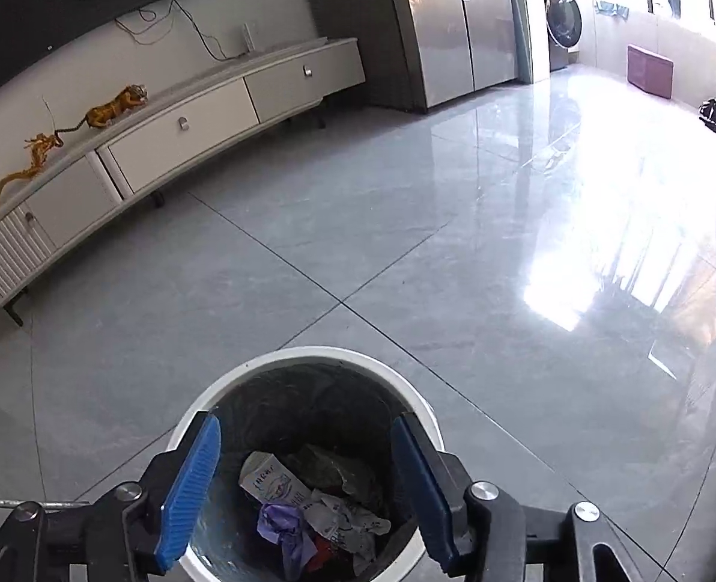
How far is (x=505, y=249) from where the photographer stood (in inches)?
32.10

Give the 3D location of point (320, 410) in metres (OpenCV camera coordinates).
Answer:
(-0.040, 0.131, 0.389)

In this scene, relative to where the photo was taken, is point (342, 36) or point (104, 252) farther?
point (342, 36)

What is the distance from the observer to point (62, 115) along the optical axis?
0.959 metres

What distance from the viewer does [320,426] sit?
0.404 meters

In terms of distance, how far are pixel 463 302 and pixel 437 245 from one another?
18.7 centimetres

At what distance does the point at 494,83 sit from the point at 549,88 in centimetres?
44.8

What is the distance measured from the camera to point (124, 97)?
103.3 centimetres

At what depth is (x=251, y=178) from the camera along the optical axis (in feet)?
4.240

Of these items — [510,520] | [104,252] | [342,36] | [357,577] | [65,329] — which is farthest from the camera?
[342,36]

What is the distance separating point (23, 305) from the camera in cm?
104.2

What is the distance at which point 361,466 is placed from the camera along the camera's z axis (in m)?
0.391

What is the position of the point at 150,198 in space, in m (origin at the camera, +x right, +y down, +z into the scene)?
(-0.884, -0.427, 1.395)

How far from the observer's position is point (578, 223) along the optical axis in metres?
0.852

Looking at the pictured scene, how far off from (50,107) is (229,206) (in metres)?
0.868

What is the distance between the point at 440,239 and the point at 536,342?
13.68 inches

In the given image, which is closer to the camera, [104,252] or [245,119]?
[104,252]

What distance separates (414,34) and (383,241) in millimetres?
983

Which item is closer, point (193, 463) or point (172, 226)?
point (193, 463)

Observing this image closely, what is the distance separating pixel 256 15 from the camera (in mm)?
1324

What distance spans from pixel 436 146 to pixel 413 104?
38.6 centimetres

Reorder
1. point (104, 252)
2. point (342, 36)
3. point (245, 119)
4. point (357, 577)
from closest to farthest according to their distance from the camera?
point (357, 577) → point (104, 252) → point (245, 119) → point (342, 36)

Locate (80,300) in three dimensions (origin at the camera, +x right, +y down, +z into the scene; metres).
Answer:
(-0.899, 0.012, 0.964)
